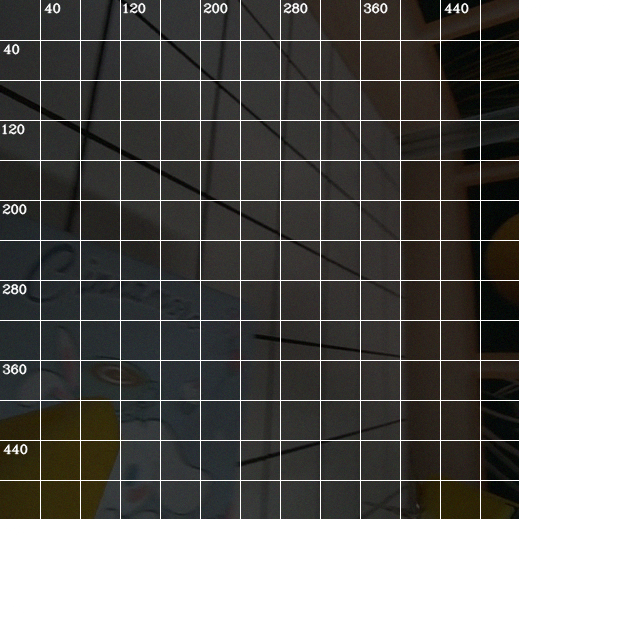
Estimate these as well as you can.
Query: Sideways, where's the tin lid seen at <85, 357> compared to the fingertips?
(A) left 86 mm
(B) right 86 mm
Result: (A) left 86 mm
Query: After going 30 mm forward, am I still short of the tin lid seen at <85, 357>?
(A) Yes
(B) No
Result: (A) Yes
